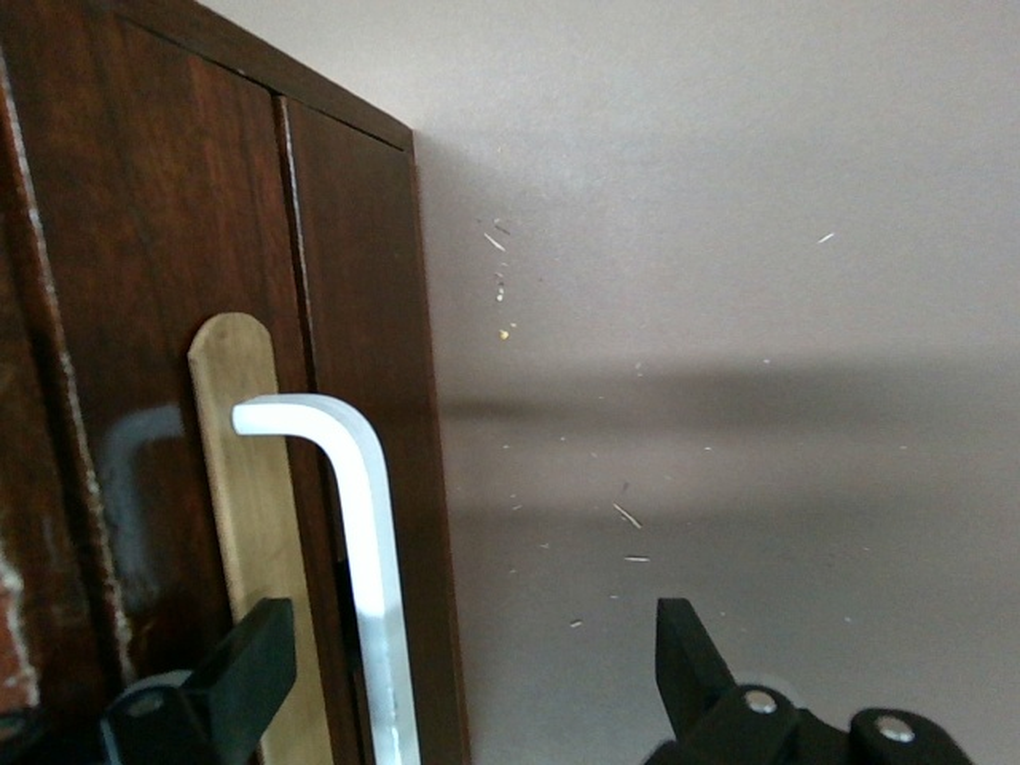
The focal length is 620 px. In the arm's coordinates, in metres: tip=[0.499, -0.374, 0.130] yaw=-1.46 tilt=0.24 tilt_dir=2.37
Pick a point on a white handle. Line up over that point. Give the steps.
White handle: at (365, 541)
Where the gripper would land: (545, 454)
Error right in the image ≈ -0.023 m
Error up in the image ≈ 0.030 m (as if seen from straight overhead; perspective puts the point's pixel below the landing spot)
Image right, in the arm's axes = (cos(yaw), sin(yaw)) = (cos(-1.46), sin(-1.46)) = (0.111, -0.994)
Image up, in the arm's axes = (-sin(yaw), cos(yaw)) = (0.994, 0.111)
Move = error right × image right + error up × image up = -0.023 × (0.111, -0.994) + 0.030 × (0.994, 0.111) = (0.027, 0.026) m
Target = tip + move = (0.499, -0.374) + (0.027, 0.026) = (0.526, -0.348) m
Length of the move = √(0.027² + 0.026²) = 0.037 m
Lined up before moving (within 0.02 m)? 0.037 ≥ 0.02, so no
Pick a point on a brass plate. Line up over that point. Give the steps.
Brass plate: at (255, 477)
Where the gripper would land: (545, 454)
Error right in the image ≈ -0.049 m
Error up in the image ≈ 0.045 m (as if seen from straight overhead; perspective puts the point's pixel below the landing spot)
Image right, in the arm's axes = (cos(yaw), sin(yaw)) = (cos(-1.46), sin(-1.46)) = (0.111, -0.994)
Image up, in the arm's axes = (-sin(yaw), cos(yaw)) = (0.994, 0.111)
Move = error right × image right + error up × image up = -0.049 × (0.111, -0.994) + 0.045 × (0.994, 0.111) = (0.039, 0.054) m
Target = tip + move = (0.499, -0.374) + (0.039, 0.054) = (0.538, -0.320) m
Length of the move = √(0.039² + 0.054²) = 0.067 m
Lined up before moving (within 0.02 m)? 0.067 ≥ 0.02, so no
